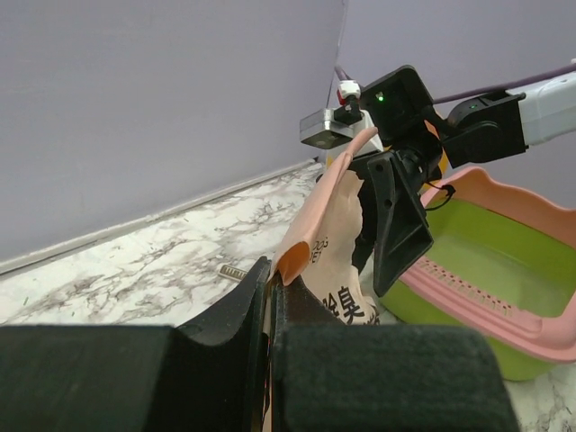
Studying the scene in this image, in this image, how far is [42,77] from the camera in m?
0.44

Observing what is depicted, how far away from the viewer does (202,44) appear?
0.59 m

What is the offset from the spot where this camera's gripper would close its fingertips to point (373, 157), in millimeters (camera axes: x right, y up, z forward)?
(83, 77, 174)

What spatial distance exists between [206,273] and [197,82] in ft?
1.11

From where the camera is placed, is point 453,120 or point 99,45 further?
point 99,45

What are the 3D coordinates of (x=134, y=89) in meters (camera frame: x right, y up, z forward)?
(-0.241, 0.202, 0.538)

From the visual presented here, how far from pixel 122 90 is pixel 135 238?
0.761ft

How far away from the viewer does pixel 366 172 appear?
1.125 feet

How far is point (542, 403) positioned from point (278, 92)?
715mm

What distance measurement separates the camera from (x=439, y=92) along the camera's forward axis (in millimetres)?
789

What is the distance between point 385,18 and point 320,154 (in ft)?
1.26

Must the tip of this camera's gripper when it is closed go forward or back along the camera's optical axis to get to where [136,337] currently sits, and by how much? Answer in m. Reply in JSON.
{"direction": "back", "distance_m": 0.116}

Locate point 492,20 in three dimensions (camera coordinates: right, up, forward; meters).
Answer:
(0.397, 0.395, 0.688)

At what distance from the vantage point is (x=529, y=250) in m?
0.66

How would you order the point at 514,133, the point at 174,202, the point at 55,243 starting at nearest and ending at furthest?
the point at 514,133, the point at 55,243, the point at 174,202

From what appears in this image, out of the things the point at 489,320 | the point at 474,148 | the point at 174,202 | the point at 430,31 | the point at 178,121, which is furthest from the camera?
the point at 430,31

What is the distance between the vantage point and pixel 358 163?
34.5cm

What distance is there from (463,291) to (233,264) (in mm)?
331

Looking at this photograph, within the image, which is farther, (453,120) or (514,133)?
(453,120)

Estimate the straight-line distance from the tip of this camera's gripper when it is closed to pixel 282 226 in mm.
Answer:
531

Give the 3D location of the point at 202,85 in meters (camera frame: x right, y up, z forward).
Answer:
(-0.159, 0.244, 0.632)

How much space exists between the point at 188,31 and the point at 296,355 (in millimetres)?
644

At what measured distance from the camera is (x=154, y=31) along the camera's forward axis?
52.3 cm

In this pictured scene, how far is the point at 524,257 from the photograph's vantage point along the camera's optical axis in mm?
662

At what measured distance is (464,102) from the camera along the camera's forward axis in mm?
377

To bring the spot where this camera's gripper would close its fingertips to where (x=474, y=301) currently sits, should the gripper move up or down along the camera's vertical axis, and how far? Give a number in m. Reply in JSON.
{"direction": "down", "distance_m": 0.077}

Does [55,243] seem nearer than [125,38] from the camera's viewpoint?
No
